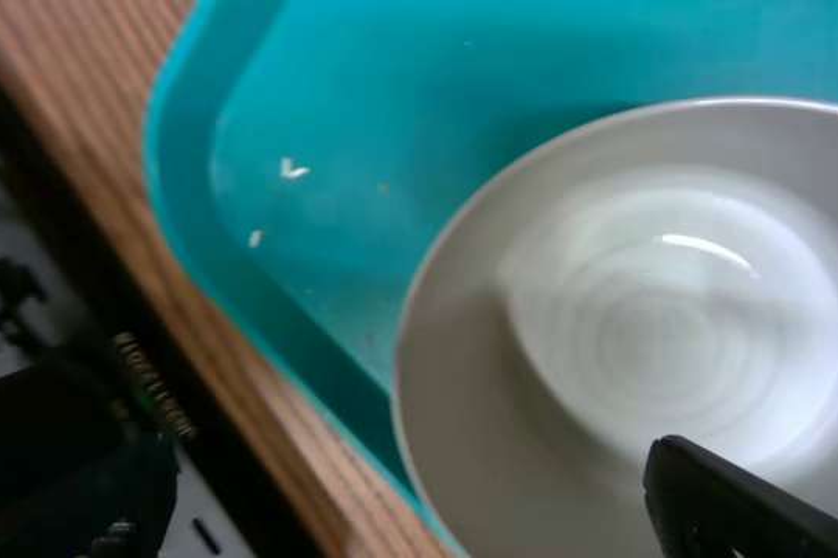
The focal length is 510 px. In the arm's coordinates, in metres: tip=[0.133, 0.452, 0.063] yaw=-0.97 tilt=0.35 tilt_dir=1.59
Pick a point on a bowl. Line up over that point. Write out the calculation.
Bowl: pixel (657, 295)
Spot straight below the gripper: (451, 382)
Offset right in the image ≈ 0.050 m
Offset up in the image ≈ 0.019 m
Image right, in the arm's axes = (cos(yaw), sin(yaw)) = (cos(-0.97), sin(-0.97)) = (0.565, -0.825)
Image up, in the arm's axes = (-sin(yaw), cos(yaw)) = (0.825, 0.565)
Move = offset right × image right + offset up × image up = 0.050 × (0.565, -0.825) + 0.019 × (0.825, 0.565) = (0.044, -0.031) m
Target = tip + move = (0.133, 0.452) + (0.044, -0.031) = (0.177, 0.421) m
Distance to move = √(0.044² + (-0.031)²) = 0.054 m
Lined up before the move (within 0.02 m)? 0.054 ≥ 0.02, so no
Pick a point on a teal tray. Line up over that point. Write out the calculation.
Teal tray: pixel (402, 92)
Spot straight below the gripper: (451, 382)
Offset right in the image ≈ -0.024 m
Offset up in the image ≈ 0.075 m
Image right, in the arm's axes = (cos(yaw), sin(yaw)) = (cos(-0.97), sin(-0.97)) = (0.565, -0.825)
Image up, in the arm's axes = (-sin(yaw), cos(yaw)) = (0.825, 0.565)
Move = offset right × image right + offset up × image up = -0.024 × (0.565, -0.825) + 0.075 × (0.825, 0.565) = (0.048, 0.062) m
Target = tip + move = (0.133, 0.452) + (0.048, 0.062) = (0.181, 0.514) m
Distance to move = √(0.048² + 0.062²) = 0.078 m
Lined up before the move (within 0.02 m)? 0.078 ≥ 0.02, so no
